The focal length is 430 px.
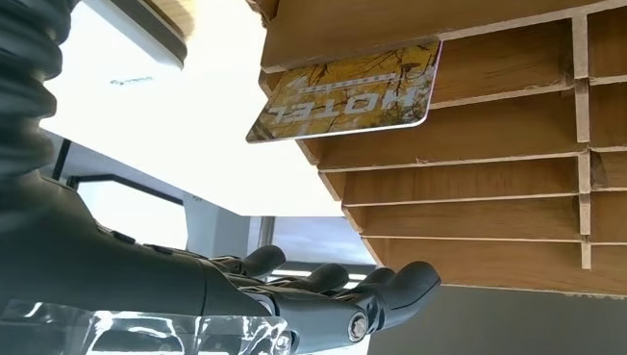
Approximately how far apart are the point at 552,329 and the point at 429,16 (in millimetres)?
252

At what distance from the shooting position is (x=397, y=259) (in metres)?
0.216

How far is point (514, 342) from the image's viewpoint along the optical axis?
0.284m

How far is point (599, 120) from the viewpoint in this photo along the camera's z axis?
0.120 m

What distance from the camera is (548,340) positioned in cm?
27.5

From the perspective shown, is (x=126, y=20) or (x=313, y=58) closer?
(x=313, y=58)

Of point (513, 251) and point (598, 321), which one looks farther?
point (598, 321)

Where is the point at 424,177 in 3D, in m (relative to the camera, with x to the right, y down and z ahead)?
(0.045, 0.000, 0.171)

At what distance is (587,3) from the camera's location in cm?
8.9

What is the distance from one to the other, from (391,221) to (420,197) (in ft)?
0.106

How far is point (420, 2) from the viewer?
0.115 metres

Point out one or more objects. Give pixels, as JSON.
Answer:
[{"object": "room key", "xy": [350, 94]}]

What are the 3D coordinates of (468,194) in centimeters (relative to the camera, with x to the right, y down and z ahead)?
(5.8, 0.6, 15.8)

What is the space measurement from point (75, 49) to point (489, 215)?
0.807 ft

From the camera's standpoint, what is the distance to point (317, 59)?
0.129 m

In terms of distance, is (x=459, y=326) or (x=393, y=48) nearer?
(x=393, y=48)

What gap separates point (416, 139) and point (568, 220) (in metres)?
0.064

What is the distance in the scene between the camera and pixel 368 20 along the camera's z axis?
12.3cm
